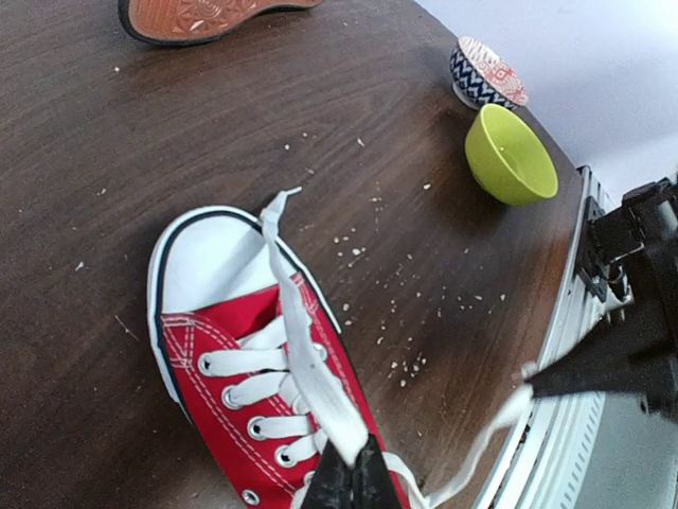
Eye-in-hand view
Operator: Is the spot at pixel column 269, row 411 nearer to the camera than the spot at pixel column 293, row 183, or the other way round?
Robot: The spot at pixel column 269, row 411.
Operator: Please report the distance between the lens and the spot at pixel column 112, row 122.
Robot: Approximately 19 centimetres.
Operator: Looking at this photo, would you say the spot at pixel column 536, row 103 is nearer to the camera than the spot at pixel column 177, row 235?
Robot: No.
